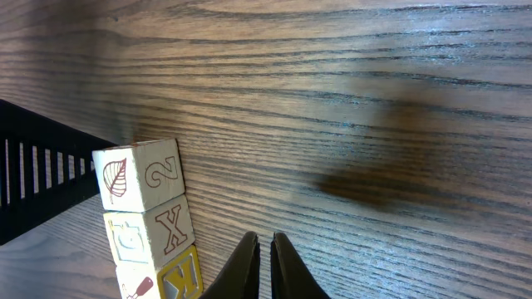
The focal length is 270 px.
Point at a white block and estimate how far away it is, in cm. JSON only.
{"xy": [139, 174], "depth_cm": 12.1}
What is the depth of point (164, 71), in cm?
14.0
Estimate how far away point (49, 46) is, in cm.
17.9
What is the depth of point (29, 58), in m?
0.19
